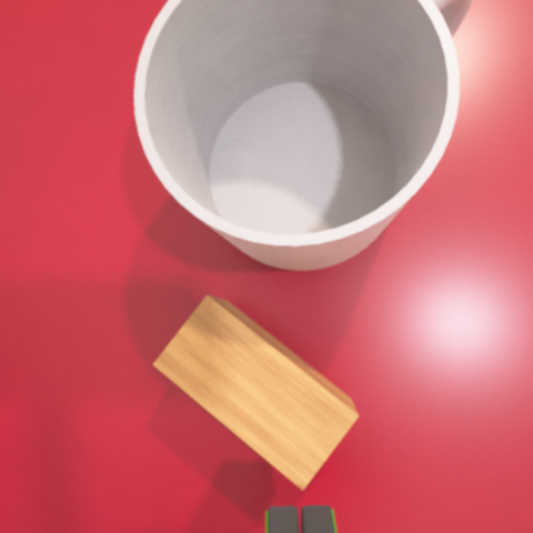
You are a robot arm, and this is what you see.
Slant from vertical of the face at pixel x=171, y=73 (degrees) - 1°
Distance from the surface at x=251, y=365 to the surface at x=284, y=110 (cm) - 10.7 cm
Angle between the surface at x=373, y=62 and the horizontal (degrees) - 88°
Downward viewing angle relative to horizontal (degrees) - 81°
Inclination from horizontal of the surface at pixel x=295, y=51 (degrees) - 88°
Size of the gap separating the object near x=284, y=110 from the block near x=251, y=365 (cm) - 1.9 cm
